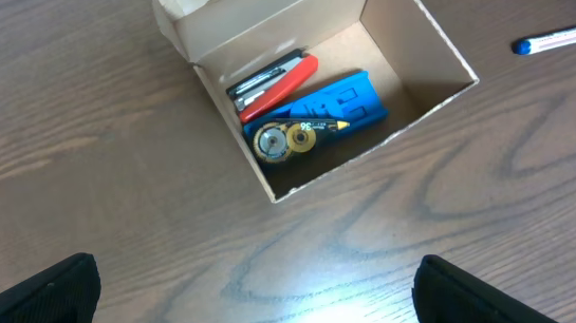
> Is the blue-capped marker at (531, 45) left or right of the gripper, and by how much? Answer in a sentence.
The left/right gap between the gripper fingers and the blue-capped marker at (531, 45) measures 0.288 m to the right.
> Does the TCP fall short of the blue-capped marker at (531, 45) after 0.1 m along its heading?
Yes
